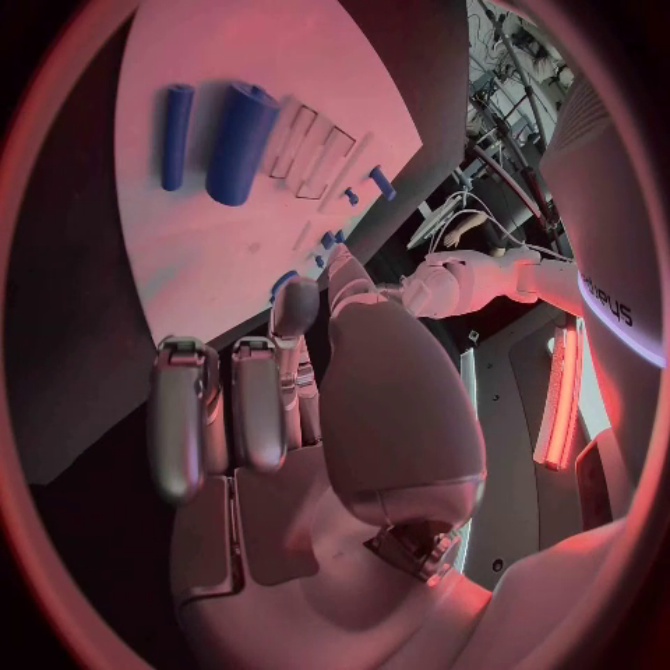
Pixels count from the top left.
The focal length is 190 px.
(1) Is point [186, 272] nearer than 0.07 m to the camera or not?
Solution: no
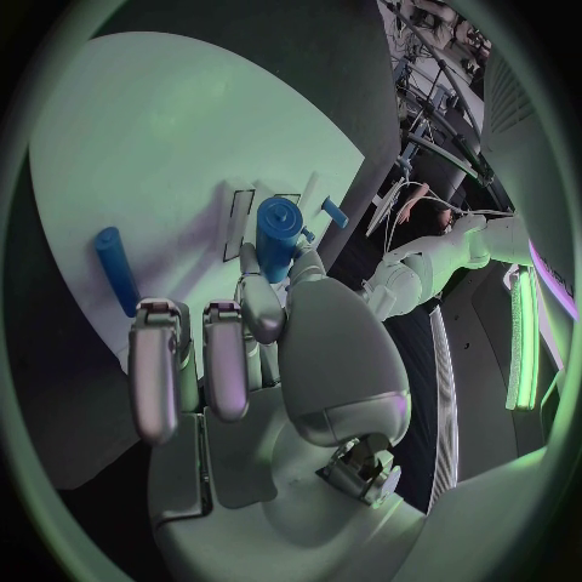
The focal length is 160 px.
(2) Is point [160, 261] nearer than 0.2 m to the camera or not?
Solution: yes
